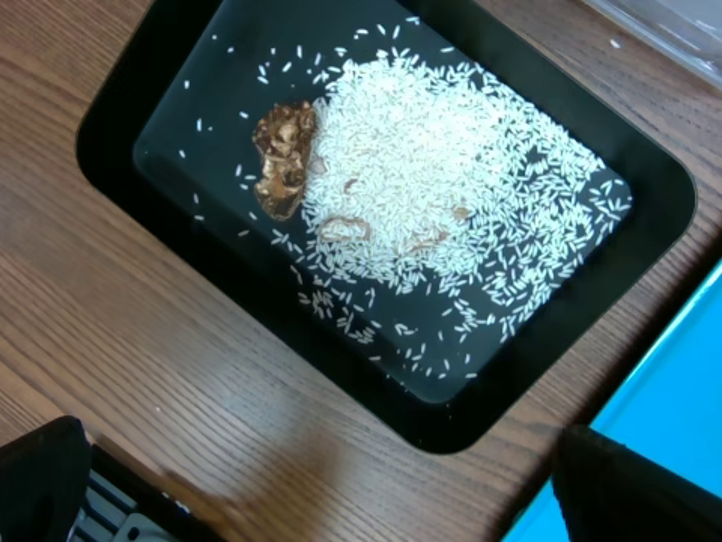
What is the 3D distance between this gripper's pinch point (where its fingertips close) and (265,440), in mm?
242

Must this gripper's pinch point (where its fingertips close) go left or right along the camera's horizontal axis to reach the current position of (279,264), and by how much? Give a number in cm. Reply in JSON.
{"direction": "left", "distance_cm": 4.1}

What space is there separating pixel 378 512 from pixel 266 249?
18.5 centimetres

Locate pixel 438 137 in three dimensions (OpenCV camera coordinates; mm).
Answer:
(41, -72, 268)

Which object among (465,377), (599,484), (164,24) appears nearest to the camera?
(599,484)

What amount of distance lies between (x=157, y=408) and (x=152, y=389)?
0.047 feet

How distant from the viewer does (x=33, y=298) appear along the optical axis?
317mm

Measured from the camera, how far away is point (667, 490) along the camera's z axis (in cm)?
7.1

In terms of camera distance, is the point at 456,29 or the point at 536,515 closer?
the point at 456,29

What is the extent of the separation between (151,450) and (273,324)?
0.150m

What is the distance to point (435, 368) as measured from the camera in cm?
29.3

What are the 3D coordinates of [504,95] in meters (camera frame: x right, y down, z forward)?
(0.074, -0.092, 0.261)

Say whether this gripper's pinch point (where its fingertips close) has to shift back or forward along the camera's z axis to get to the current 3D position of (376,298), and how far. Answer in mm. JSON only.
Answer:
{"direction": "forward", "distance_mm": 193}

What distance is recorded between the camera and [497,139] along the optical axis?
265 millimetres

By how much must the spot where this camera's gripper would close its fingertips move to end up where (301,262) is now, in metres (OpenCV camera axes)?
(-0.027, -0.039, 0.194)

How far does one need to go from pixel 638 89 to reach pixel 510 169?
7.3 cm

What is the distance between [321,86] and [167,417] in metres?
0.236

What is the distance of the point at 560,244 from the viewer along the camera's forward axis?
0.272 metres

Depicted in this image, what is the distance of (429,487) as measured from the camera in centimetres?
31.1

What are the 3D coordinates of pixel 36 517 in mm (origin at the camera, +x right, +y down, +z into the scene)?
(-54, 41, 77)

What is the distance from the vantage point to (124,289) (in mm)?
309

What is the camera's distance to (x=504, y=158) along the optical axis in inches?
10.49

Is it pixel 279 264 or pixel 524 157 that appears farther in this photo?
pixel 279 264

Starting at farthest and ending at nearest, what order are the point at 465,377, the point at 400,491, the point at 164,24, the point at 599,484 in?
the point at 400,491
the point at 465,377
the point at 164,24
the point at 599,484

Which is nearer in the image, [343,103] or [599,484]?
[599,484]

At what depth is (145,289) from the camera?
0.307m

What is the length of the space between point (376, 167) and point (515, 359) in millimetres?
131
